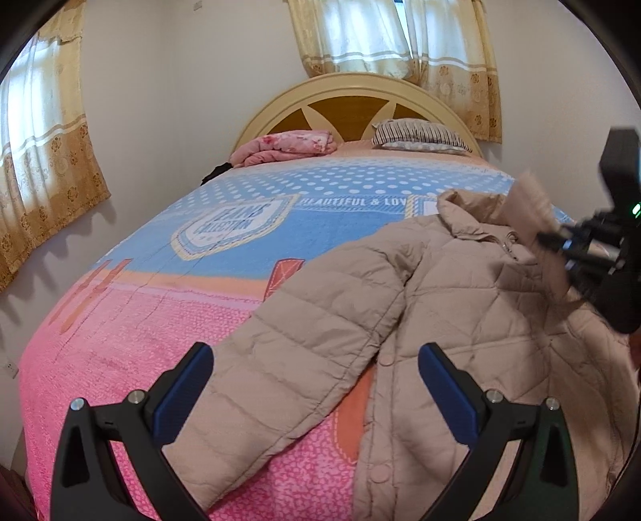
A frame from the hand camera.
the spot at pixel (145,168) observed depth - 52.0 in
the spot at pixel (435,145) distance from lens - 43.3 in
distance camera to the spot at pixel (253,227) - 20.1 in
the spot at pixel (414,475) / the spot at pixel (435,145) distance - 56.3 in
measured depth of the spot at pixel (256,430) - 6.3 in
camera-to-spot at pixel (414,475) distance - 4.1 in
